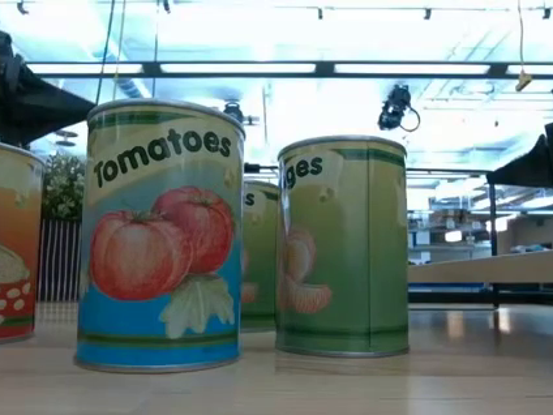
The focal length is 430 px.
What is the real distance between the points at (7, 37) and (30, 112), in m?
0.101
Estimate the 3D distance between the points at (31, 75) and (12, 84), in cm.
3.6
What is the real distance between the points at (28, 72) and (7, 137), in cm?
6.6
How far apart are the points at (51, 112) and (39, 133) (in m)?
0.028
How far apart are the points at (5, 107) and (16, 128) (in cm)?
2.5
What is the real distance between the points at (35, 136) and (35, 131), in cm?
0.7
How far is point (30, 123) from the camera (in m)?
0.405
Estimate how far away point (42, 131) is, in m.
0.411
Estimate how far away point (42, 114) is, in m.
0.395
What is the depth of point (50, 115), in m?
0.400
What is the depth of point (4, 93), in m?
0.377
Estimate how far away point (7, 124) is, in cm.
40.1
